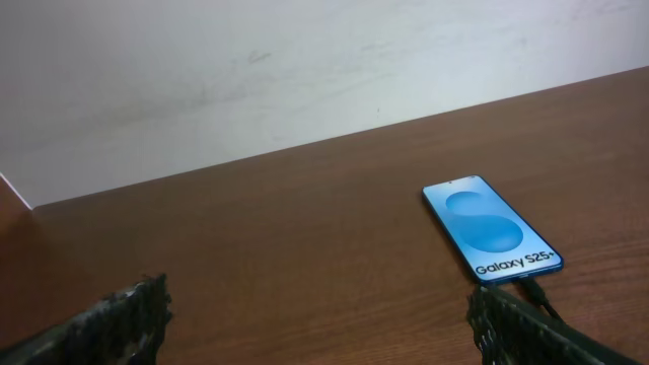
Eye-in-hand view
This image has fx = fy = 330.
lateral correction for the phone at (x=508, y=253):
right
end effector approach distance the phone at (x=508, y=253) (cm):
17.0
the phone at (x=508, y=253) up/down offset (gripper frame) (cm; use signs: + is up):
-11.8
